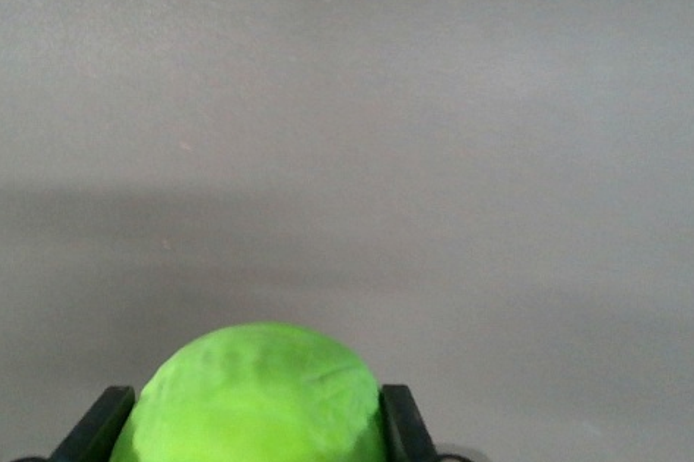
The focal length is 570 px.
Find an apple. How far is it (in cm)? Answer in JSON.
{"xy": [247, 448], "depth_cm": 11.0}
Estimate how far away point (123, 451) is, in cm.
12.5
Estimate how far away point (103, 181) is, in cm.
34.8
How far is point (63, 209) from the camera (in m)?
0.354
